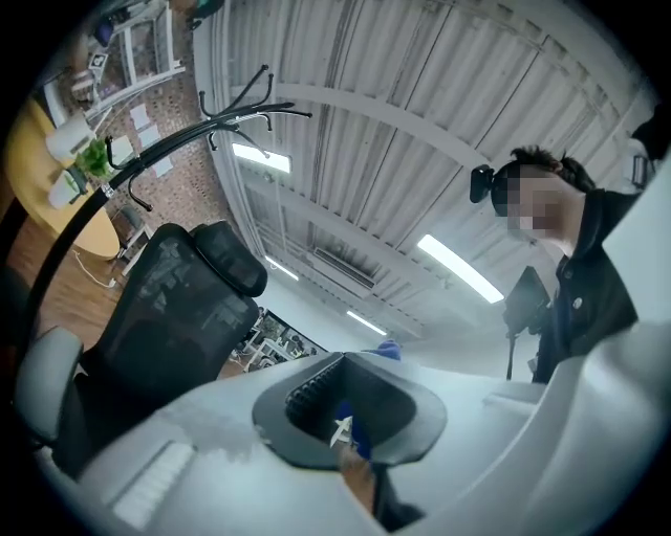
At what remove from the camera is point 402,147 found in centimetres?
133.1

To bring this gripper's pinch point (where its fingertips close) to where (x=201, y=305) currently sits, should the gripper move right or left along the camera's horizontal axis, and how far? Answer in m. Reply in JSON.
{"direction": "left", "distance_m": 0.488}

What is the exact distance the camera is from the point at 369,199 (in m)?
2.022

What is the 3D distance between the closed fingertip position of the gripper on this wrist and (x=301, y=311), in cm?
456.5

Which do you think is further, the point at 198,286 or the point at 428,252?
the point at 428,252

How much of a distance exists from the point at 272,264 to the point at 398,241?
379.0 cm

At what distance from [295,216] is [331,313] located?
111.33 inches

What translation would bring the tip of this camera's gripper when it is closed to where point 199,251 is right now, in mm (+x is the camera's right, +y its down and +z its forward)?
(-480, -118, 319)

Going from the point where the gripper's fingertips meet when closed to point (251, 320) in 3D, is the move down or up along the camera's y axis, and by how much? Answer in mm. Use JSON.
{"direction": "down", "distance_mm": 170}

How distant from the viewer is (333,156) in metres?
1.786

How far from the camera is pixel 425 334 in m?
3.344

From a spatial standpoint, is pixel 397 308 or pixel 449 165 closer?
pixel 449 165

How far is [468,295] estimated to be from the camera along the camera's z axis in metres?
2.097

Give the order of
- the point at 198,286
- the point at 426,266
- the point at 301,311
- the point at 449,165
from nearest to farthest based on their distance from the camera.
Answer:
1. the point at 198,286
2. the point at 449,165
3. the point at 426,266
4. the point at 301,311

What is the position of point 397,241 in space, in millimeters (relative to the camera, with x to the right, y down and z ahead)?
(881, -449, 2285)

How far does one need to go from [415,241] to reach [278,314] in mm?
3954

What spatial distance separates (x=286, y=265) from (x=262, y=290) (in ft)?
13.145

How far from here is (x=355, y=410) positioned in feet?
0.277

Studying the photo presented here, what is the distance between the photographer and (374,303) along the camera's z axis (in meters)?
3.627

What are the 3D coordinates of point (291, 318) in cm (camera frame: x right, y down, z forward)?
(-135.1, 136.7, 428.3)

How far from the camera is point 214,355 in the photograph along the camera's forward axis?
18.25 inches

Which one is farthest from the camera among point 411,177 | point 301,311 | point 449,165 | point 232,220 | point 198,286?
point 301,311

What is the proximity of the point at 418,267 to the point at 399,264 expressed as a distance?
0.322m

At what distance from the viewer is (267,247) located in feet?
14.183

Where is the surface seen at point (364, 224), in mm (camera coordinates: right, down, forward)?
(387, -726, 2392)

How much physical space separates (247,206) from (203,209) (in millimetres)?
922

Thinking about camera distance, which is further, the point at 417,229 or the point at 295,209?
the point at 295,209
